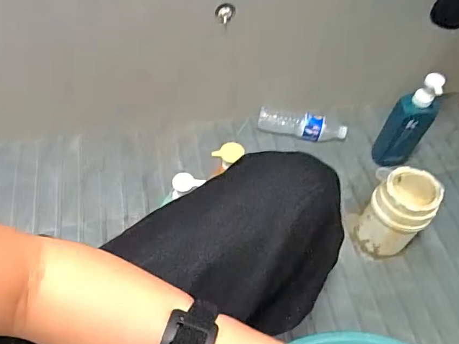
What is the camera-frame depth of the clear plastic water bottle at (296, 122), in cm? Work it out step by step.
Opposite edges: (258, 116), (346, 135)
Real size across the line of sight ≈ 22.0 cm
Size in pixels = sqrt((346 - 258)^2 + (135 - 116)^2) = 90 px
Focal length ≈ 410 px
Depth = focal length * real size / size in pixels = 410 * 22.0 / 90 = 100.2 cm
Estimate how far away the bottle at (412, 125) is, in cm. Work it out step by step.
Opposite edges: (440, 74), (378, 166)
Real size across the line of sight ≈ 24.0 cm
Size in pixels = sqrt((440 - 378)^2 + (166 - 74)^2) = 111 px
Depth = focal length * real size / size in pixels = 410 * 24.0 / 111 = 88.6 cm
